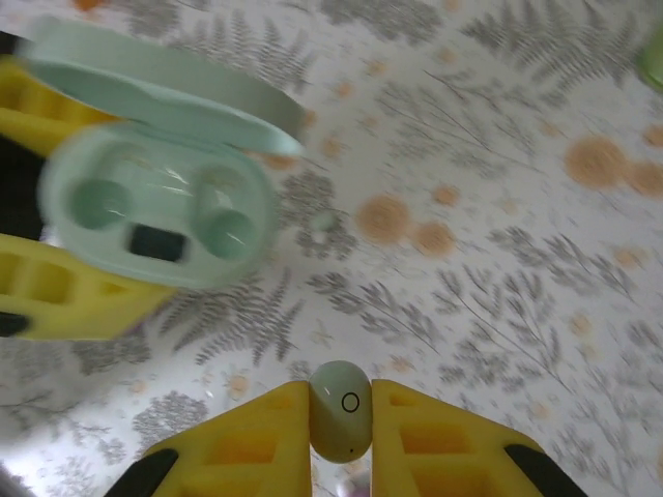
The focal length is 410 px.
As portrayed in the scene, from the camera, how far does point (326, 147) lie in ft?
1.135

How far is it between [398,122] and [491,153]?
81mm

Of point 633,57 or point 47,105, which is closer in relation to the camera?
point 47,105

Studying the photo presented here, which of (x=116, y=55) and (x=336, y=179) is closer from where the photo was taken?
(x=116, y=55)

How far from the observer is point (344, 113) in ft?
1.157

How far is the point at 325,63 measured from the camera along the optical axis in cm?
36.9

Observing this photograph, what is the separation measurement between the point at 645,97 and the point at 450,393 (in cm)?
28.7

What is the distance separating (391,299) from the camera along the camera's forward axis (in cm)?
30.6

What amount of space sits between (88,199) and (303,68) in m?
0.307

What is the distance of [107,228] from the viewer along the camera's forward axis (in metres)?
0.106

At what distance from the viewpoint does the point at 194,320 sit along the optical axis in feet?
1.044

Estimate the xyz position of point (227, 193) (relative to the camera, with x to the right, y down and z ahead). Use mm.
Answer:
(-30, -16, 114)

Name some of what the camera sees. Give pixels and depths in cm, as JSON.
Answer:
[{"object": "open case", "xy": [166, 207], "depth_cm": 10.8}, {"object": "mint-green earbud", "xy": [339, 404], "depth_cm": 8.4}]

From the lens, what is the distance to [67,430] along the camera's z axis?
30.6 centimetres

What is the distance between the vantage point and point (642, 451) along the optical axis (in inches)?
10.27

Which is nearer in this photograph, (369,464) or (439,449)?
(439,449)

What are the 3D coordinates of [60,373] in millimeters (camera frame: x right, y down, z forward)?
(-218, 100, 319)

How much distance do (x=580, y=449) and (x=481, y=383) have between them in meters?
0.074
